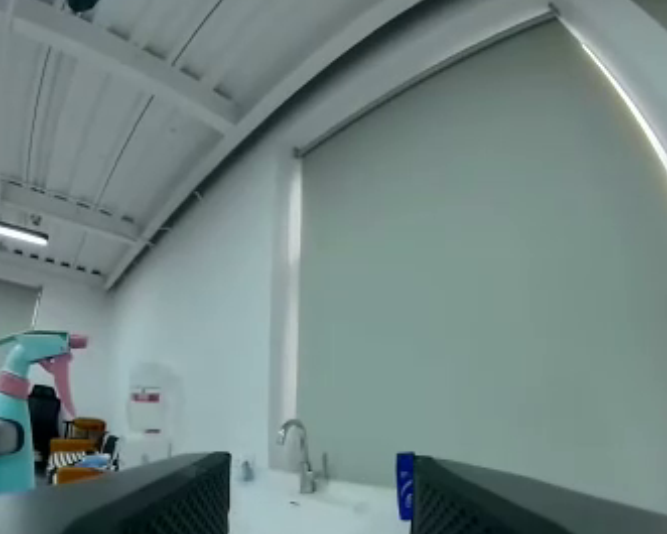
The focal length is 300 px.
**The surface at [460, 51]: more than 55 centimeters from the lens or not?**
yep

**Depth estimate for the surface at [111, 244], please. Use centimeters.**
The camera is 329.4 centimeters from the surface at [111, 244].

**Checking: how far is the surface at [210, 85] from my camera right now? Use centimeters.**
Roughly 167.7 centimeters from the viewpoint.

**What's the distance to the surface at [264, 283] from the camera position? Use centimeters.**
Maybe 139.4 centimeters.

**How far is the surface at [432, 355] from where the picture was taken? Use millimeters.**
Approximately 939 millimeters.

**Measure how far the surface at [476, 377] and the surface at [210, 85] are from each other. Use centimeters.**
I get 203.7 centimeters.

